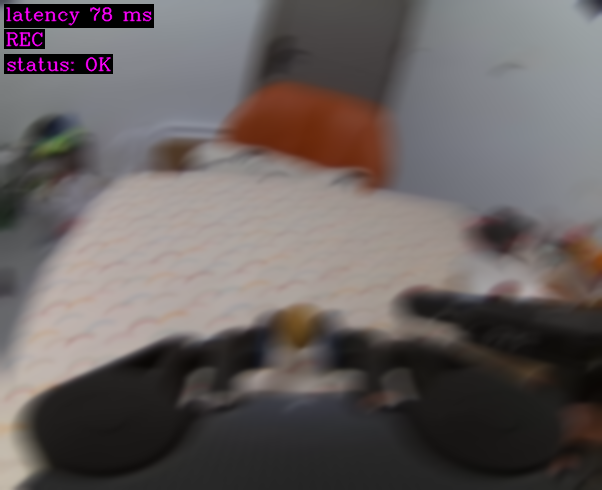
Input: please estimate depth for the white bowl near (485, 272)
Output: 33.5 cm.
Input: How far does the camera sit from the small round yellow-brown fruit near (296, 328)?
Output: 13.9 cm.
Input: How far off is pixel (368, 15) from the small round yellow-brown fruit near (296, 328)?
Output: 183.0 cm.
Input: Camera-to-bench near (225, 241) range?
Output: 30.0 cm.
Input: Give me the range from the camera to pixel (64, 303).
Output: 17.4 cm.
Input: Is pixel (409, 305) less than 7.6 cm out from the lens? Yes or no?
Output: No.
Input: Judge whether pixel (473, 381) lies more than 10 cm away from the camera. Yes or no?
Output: No.
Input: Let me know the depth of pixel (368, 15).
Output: 118.3 cm.
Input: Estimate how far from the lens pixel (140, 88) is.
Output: 116.8 cm.
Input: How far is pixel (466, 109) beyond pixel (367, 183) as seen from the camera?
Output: 29.0 cm.
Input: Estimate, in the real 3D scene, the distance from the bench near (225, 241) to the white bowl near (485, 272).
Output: 35.1 cm.
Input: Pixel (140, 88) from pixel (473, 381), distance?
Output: 172.3 cm.
